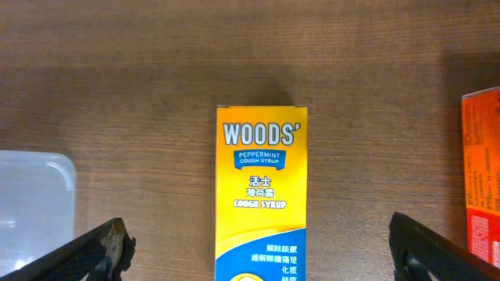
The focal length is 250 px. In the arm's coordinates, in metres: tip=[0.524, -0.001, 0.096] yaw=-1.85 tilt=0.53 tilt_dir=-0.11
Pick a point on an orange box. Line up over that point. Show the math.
Orange box: pixel (480, 101)
Spot straight below the gripper: (256, 207)
Offset right in the image ≈ 0.144 m
Offset up in the image ≈ 0.067 m
Image right, in the arm's axes = (cos(yaw), sin(yaw)) = (cos(-1.85), sin(-1.85)) = (-0.276, -0.961)
Image up, in the arm's axes = (-sin(yaw), cos(yaw)) = (0.961, -0.276)
Move = offset right × image right + offset up × image up = 0.144 × (-0.276, -0.961) + 0.067 × (0.961, -0.276) = (0.025, -0.157) m
Target = tip + move = (0.524, -0.001) + (0.025, -0.157) = (0.549, -0.158) m
Length of the move = √(0.025² + (-0.157)²) = 0.159 m
Already lined up (within 0.02 m)? 0.159 ≥ 0.02, so no
